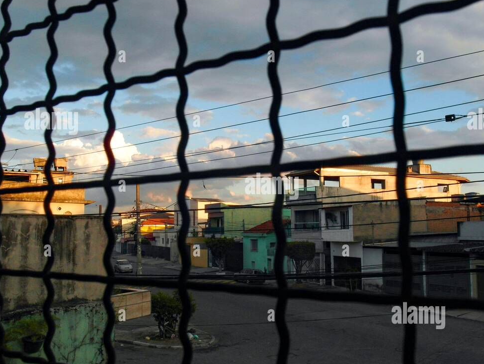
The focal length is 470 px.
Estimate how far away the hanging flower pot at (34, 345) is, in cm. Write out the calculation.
Edges: (21, 341), (44, 341)
Physical size ≈ 34.9 cm
Apparent size = 44 - 21 = 23 px
Distance = focal length × physical size / apparent size = 470 × 34.9 / 23 = 713.2 cm
